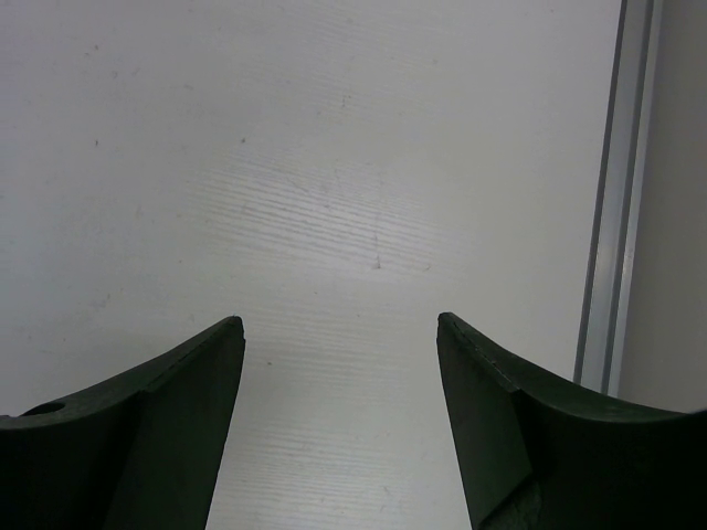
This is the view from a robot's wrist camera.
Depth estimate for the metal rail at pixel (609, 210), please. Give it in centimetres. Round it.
37
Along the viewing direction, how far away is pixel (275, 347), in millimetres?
287
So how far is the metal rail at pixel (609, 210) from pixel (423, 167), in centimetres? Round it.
18
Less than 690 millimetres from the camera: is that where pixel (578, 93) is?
yes
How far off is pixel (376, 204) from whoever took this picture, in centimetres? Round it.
31
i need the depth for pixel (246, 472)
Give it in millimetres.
280
